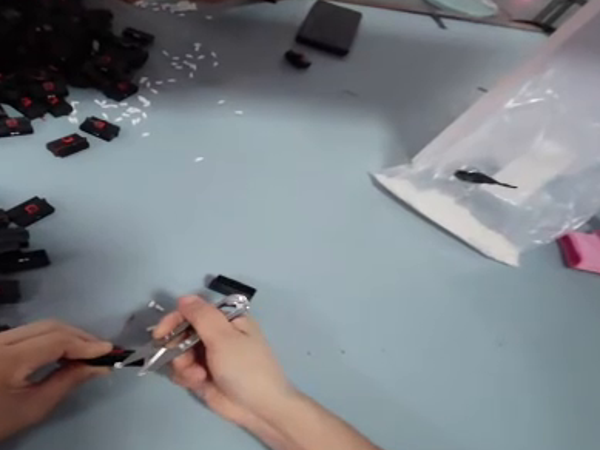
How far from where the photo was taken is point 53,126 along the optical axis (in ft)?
1.509

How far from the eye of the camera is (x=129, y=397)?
1.022 ft

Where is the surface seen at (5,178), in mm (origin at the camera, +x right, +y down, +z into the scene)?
(-265, -57, 400)

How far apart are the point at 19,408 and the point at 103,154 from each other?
1.056ft

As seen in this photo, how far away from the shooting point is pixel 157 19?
0.653m

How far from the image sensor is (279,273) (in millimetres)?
446

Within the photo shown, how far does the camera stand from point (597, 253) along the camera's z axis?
2.057ft

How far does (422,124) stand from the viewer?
715mm

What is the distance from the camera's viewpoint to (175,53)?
2.022ft

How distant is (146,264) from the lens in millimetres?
398

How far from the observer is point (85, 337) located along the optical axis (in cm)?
27.4

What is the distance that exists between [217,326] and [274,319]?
0.109 metres

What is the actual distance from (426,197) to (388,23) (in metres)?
0.487

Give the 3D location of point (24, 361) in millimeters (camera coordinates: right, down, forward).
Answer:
(-147, 97, 231)

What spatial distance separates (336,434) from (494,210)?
1.240 feet

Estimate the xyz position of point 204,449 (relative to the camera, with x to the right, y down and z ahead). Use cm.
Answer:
(-6.4, 20.2, 30.9)
